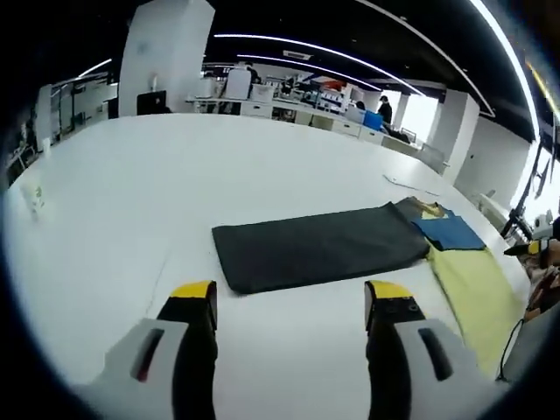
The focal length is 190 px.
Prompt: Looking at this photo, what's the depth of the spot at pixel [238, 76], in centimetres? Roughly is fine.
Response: 170 cm

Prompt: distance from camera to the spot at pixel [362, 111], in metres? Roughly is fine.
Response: 2.42 m

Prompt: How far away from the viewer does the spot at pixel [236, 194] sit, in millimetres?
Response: 267 mm

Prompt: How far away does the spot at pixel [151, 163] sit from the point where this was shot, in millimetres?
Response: 300 mm

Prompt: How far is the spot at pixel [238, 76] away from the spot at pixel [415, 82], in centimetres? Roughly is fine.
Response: 507 cm

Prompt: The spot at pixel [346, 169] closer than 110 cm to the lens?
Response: yes

